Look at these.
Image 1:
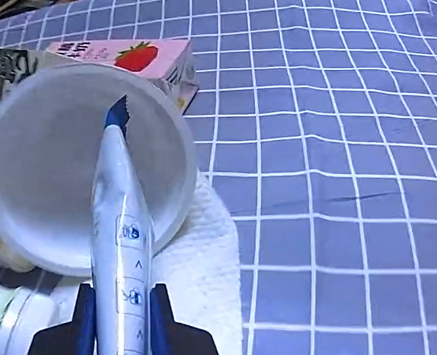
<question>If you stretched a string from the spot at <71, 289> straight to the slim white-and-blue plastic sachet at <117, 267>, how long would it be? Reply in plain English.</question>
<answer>The straight-line distance between the spot at <71, 289> and the slim white-and-blue plastic sachet at <117, 267> is 74mm.</answer>
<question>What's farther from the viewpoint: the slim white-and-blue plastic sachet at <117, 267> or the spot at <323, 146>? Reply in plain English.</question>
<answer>Given the slim white-and-blue plastic sachet at <117, 267> and the spot at <323, 146>, the farther one from the lens is the spot at <323, 146>.</answer>
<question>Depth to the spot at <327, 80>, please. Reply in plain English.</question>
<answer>From the lens, the spot at <327, 80> is about 268mm away.</answer>
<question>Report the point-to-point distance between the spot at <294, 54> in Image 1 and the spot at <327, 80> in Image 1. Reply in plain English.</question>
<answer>The actual distance between the spot at <294, 54> in Image 1 and the spot at <327, 80> in Image 1 is close to 42mm.</answer>
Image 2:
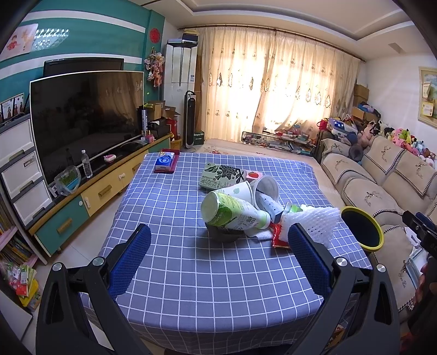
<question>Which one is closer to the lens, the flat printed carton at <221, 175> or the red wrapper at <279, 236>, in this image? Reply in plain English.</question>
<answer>Of the red wrapper at <279, 236> and the flat printed carton at <221, 175>, the one nearer the lens is the red wrapper.</answer>
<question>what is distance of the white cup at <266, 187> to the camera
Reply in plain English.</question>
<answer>In camera coordinates, the white cup at <266, 187> has a depth of 419mm.</answer>
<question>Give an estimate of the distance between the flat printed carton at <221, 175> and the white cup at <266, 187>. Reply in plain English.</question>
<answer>The direct distance between the flat printed carton at <221, 175> and the white cup at <266, 187> works out to 126mm.</answer>
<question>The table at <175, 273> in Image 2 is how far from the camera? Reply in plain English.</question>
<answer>The z-distance from the camera to the table at <175, 273> in Image 2 is 252mm.</answer>
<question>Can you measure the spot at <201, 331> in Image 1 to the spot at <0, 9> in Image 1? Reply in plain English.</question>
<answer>The distance separating the spot at <201, 331> in Image 1 and the spot at <0, 9> in Image 1 is roughly 1959mm.</answer>
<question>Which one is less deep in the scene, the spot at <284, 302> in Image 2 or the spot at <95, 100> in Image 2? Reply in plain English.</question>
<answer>Comparing the spot at <284, 302> in Image 2 and the spot at <95, 100> in Image 2, the smaller distance from the camera belongs to the spot at <284, 302> in Image 2.</answer>
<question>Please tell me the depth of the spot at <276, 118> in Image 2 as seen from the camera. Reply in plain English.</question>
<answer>The estimated depth of the spot at <276, 118> in Image 2 from the camera is 2735mm.</answer>
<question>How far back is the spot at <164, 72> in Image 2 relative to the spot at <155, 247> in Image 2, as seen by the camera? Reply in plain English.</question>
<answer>The camera's distance to the spot at <164, 72> in Image 2 is greater than its distance to the spot at <155, 247> in Image 2 by 1817mm.</answer>
